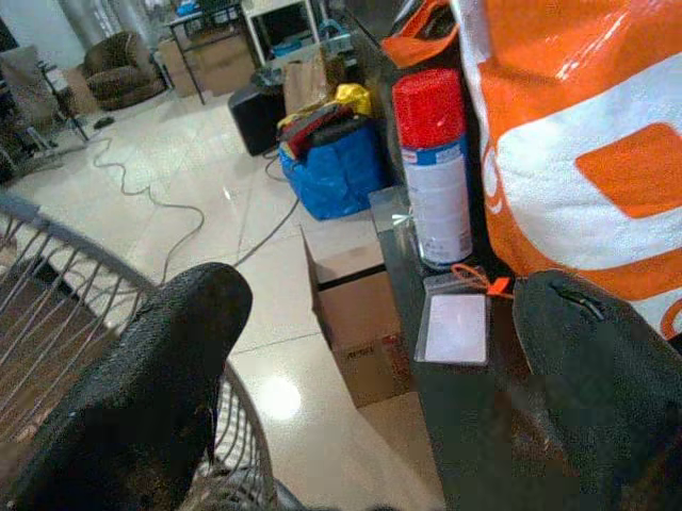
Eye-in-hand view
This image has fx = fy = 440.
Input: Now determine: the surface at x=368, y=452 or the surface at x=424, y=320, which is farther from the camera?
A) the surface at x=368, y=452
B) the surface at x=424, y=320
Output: A
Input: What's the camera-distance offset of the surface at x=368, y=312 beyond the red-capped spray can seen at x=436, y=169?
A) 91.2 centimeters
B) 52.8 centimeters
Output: B
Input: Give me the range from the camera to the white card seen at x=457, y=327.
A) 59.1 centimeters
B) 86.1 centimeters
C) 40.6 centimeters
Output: C
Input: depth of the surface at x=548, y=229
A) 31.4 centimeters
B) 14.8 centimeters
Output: A
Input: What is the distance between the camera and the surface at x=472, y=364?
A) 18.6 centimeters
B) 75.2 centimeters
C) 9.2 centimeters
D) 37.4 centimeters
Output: D
